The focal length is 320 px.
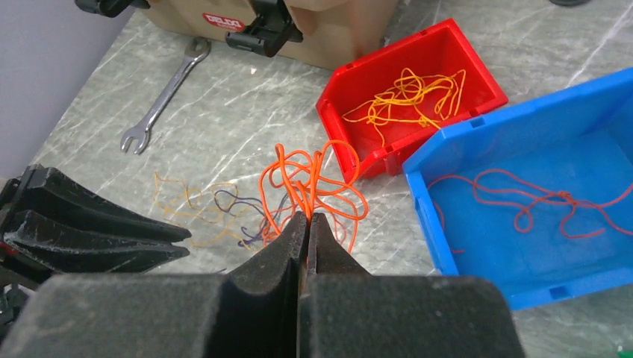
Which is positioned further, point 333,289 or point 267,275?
point 267,275

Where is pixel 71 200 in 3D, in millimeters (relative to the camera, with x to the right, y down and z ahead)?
(-192, 17, 246)

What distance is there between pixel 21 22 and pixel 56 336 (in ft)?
2.398

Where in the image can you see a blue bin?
(433, 194)

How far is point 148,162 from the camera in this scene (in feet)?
1.637

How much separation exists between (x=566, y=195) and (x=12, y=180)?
49.3 centimetres

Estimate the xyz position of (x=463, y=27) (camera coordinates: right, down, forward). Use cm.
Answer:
(19.2, -20.2, 43.5)

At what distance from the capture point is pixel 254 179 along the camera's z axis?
44.2 cm

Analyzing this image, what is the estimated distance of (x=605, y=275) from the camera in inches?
8.63

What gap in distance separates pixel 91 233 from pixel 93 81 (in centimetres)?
46.9

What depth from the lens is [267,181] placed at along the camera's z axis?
0.436 meters

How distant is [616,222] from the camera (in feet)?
1.044

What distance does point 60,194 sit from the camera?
240 millimetres

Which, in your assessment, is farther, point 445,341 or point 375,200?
point 375,200

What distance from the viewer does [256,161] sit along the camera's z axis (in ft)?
1.476

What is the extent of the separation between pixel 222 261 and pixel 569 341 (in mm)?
382

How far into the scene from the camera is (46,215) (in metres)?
0.241
